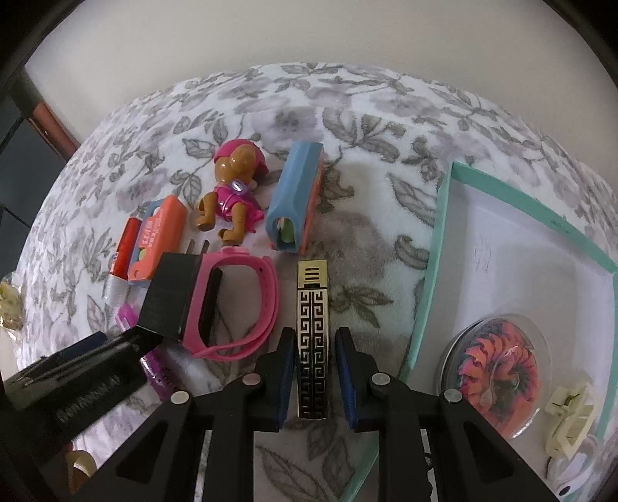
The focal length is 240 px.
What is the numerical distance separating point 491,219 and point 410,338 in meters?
0.107

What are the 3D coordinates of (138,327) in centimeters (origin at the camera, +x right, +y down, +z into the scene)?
(-10.4, 3.3, 11.1)

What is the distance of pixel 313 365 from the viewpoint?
103 millimetres

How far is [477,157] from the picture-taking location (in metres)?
0.156

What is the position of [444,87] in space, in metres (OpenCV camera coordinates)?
(0.172, -0.242, 0.204)

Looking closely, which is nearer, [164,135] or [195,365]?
[195,365]

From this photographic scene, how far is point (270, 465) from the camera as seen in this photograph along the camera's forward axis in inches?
3.99

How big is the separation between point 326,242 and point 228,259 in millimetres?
60

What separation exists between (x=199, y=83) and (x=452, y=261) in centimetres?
46.1

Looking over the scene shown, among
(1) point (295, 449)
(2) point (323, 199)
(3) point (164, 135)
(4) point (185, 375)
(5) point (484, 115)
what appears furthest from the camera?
(3) point (164, 135)

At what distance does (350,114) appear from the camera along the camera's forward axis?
0.551 ft

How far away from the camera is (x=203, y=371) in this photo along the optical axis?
12.5 centimetres

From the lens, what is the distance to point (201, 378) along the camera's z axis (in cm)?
12.3

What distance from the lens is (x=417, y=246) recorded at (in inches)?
5.41

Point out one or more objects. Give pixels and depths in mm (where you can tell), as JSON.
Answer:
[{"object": "toy dog", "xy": [231, 192], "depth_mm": 139}, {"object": "gold-and-black patterned lighter", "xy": [312, 340], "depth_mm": 108}, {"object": "plain pale wall", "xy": [309, 34]}, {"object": "pink watch", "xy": [235, 304], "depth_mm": 138}]

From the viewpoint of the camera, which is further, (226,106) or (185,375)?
(226,106)

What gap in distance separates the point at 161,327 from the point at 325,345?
8.8cm

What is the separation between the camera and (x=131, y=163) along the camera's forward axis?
215mm
